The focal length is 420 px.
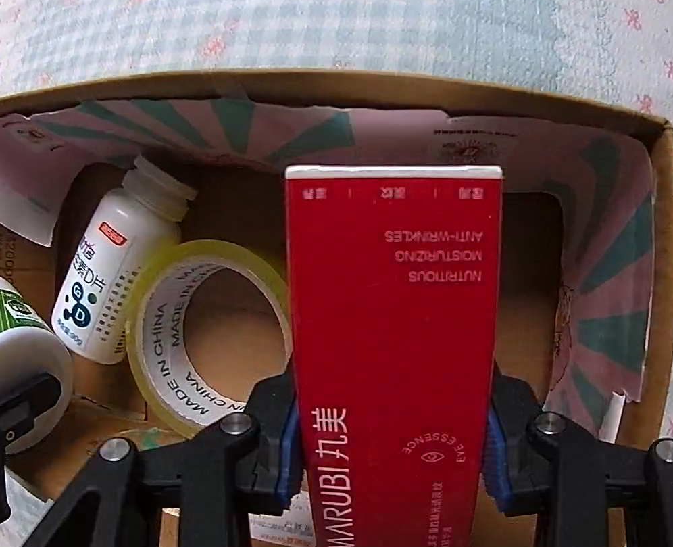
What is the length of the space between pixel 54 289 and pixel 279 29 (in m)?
0.212

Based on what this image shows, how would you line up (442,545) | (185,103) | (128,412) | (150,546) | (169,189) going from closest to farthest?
(150,546) < (442,545) < (185,103) < (169,189) < (128,412)

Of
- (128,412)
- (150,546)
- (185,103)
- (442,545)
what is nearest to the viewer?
(150,546)

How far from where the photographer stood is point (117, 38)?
0.732 ft

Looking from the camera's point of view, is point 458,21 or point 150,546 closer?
point 150,546

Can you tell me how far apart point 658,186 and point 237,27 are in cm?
22.6

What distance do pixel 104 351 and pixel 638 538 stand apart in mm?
220

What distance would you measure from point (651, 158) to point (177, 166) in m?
0.209

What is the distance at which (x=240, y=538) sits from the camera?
5.9 cm

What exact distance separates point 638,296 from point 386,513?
98mm

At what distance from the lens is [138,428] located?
205mm

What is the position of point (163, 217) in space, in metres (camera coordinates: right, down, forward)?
(-0.082, -0.024, 0.182)

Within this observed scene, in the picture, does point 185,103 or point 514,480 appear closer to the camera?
point 514,480

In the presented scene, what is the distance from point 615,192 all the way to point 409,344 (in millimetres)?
99

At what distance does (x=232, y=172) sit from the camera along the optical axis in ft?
0.654

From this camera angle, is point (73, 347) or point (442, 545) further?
point (73, 347)

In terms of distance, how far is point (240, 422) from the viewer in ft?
0.274

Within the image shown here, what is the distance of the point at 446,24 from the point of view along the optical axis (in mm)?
184

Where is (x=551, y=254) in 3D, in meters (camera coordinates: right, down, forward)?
(0.101, -0.007, 0.177)

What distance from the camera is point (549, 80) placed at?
0.175 meters

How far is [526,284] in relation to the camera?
0.587 feet

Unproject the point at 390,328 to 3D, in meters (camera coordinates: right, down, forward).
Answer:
(0.011, 0.011, 0.082)

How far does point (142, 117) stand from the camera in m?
0.134
